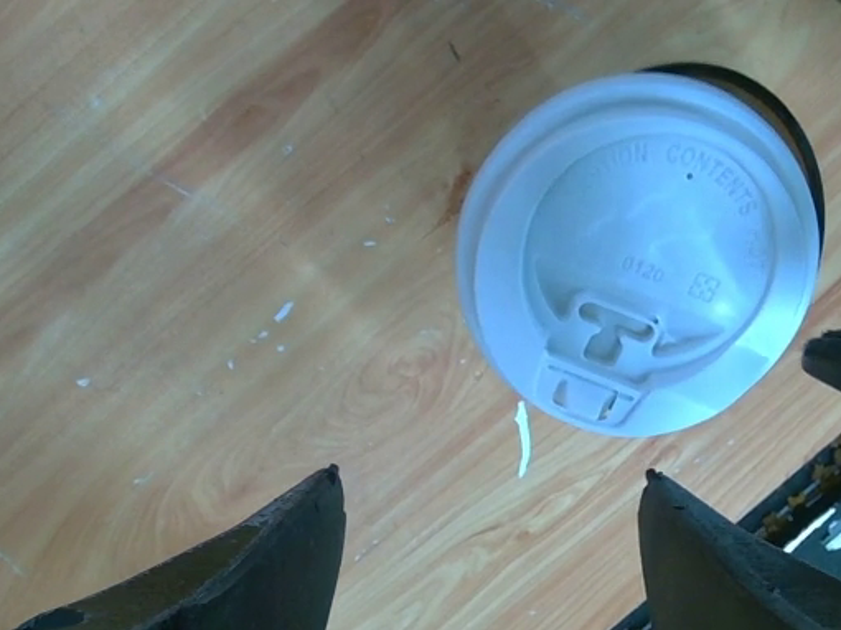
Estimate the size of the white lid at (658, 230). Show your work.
True size: about 8.4 cm
Endpoints: (508, 381), (767, 122)
Size in pixels = sqrt((767 - 508)^2 + (381 - 122)^2) = 366 px
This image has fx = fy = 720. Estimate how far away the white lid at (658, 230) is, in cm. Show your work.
Distance = focal length * true size / size in pixels = 720 * 8.4 / 366 = 16.5 cm
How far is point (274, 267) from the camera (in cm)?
24.5
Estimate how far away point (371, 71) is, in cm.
23.3
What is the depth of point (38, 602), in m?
0.259
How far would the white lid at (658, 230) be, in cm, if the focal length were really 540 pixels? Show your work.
Distance = focal length * true size / size in pixels = 540 * 8.4 / 366 = 12.4 cm
